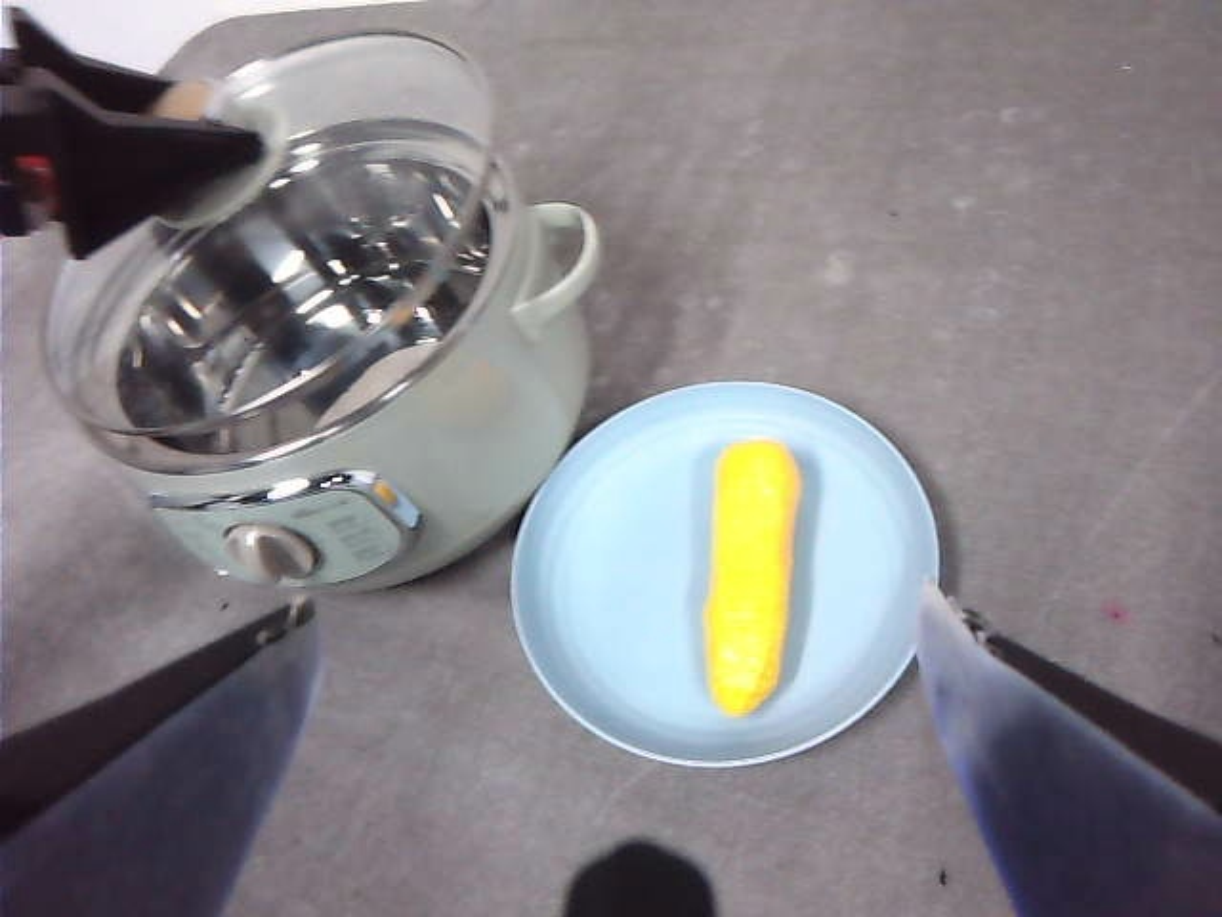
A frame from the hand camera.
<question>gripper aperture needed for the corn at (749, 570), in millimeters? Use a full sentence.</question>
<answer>In reality, the corn at (749, 570) is 35 millimeters wide.</answer>
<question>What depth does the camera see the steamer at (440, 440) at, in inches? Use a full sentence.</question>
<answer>Along the camera's viewing axis, the steamer at (440, 440) is 15.1 inches out.</answer>
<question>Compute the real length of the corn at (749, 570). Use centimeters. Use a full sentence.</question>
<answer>The actual length of the corn at (749, 570) is close to 13.0 centimeters.</answer>
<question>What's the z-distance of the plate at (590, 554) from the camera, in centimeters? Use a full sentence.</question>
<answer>The plate at (590, 554) lies at roughly 44.2 centimeters from the camera.</answer>
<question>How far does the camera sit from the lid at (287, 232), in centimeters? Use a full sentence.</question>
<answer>The estimated depth of the lid at (287, 232) from the camera is 49.8 centimeters.</answer>
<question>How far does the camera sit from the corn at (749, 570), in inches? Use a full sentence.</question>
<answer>In camera coordinates, the corn at (749, 570) has a depth of 14.9 inches.</answer>
